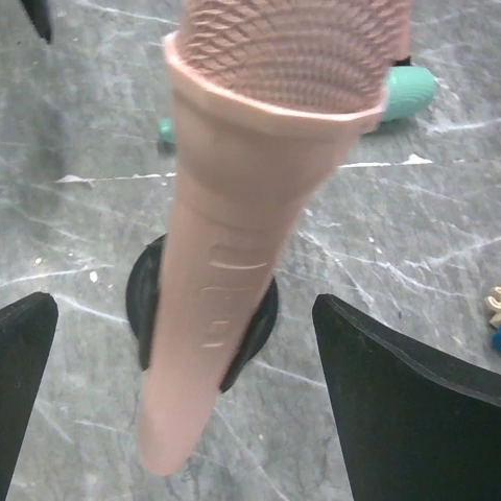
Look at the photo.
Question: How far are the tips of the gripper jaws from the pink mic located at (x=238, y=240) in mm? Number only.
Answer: 45

